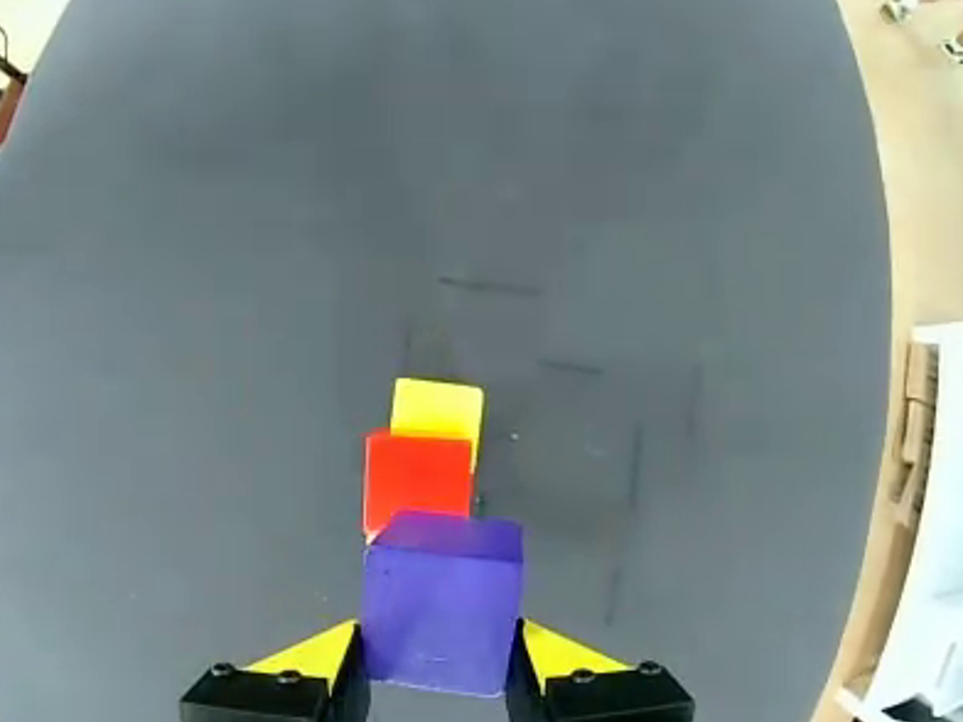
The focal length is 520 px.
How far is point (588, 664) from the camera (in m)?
0.084
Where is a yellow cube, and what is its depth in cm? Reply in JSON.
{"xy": [426, 408], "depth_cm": 17.7}
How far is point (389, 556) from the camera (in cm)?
9.4
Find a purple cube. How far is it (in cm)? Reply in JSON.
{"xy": [443, 578], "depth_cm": 9.3}
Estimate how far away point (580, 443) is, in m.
0.272
